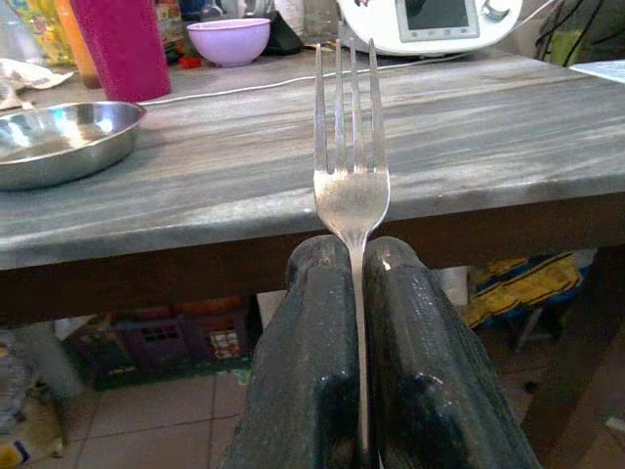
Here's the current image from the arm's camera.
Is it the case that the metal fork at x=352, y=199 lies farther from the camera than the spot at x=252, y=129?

Nope

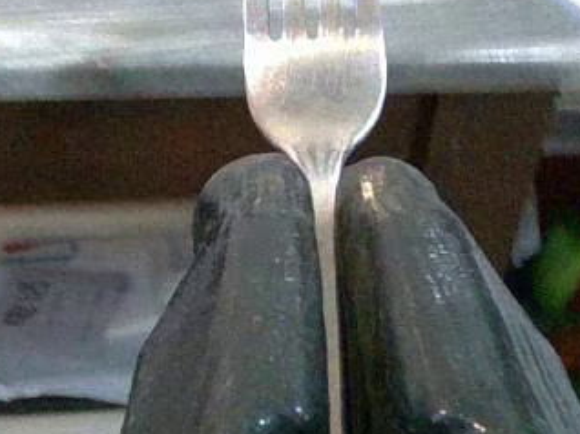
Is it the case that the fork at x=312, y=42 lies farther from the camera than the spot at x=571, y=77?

Nope

